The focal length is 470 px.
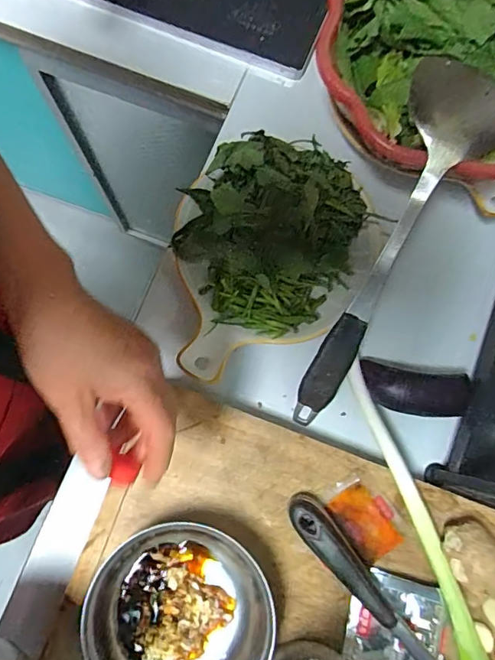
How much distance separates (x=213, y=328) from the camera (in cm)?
44.0

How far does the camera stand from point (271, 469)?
411 mm

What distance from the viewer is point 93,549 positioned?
0.395m

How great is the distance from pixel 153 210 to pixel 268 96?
48.5 centimetres

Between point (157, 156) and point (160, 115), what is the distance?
5.18 inches

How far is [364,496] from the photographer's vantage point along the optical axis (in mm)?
409

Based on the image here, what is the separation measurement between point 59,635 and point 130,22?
24.04 inches

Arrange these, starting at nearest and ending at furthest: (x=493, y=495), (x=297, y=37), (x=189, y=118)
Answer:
1. (x=493, y=495)
2. (x=189, y=118)
3. (x=297, y=37)

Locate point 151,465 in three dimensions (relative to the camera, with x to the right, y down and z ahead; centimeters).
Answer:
(-5.9, 8.3, 29.0)

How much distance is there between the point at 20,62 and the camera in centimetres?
59.5

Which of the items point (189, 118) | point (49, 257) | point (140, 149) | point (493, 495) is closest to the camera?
point (49, 257)

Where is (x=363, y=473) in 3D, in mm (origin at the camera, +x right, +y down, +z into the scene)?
(100, 123, 413)

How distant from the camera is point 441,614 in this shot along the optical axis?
38.6cm

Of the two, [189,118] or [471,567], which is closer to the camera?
[471,567]

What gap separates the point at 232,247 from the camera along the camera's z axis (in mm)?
429

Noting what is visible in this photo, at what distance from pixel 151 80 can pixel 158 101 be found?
0.040m

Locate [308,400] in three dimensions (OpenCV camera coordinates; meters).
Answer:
(0.056, 0.064, 0.438)

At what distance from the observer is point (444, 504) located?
41.2cm

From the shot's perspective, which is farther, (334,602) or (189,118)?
(189,118)

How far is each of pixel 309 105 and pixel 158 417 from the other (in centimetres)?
41.7

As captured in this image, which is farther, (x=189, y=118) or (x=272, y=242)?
(x=189, y=118)

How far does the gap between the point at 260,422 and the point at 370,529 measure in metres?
0.126

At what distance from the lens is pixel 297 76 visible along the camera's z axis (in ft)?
1.690
